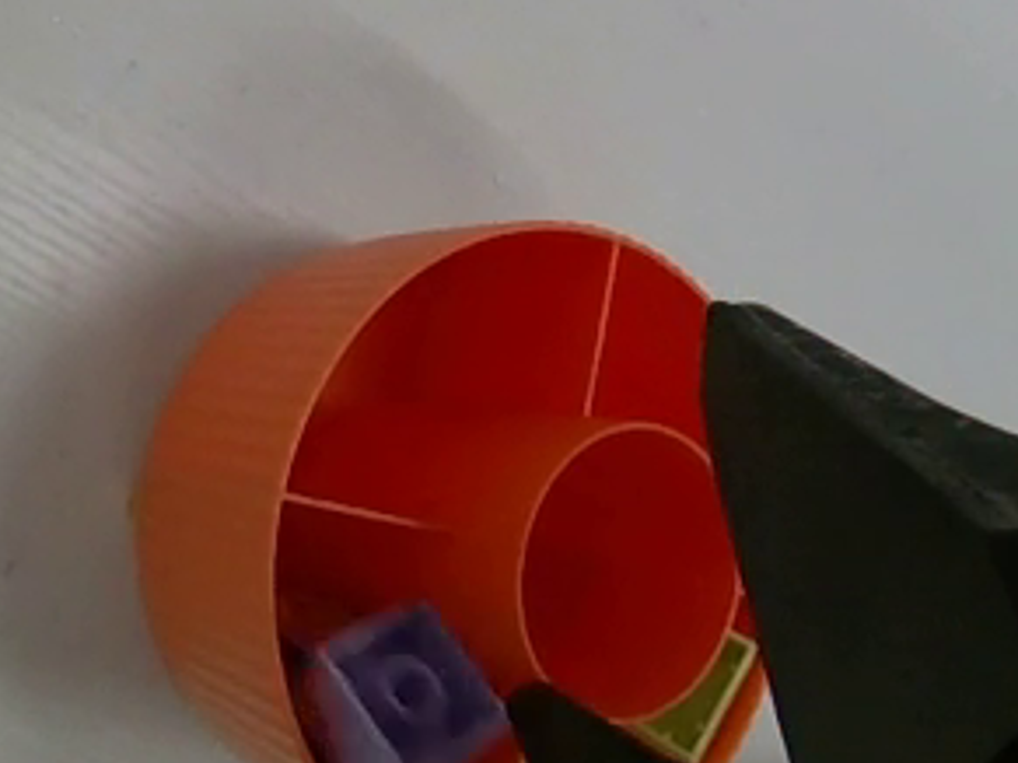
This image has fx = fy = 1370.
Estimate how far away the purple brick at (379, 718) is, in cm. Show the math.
Actual size ≈ 3.5 cm
Endpoints: (327, 757), (466, 656)
Apparent size = √((466 − 327)² + (757 − 656)²) = 172 px
Distance = focal length × actual size / apparent size = 1370 × 3.5 / 172 = 27.9 cm
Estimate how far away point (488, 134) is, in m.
0.419
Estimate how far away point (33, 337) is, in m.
0.343
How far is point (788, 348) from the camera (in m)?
0.124
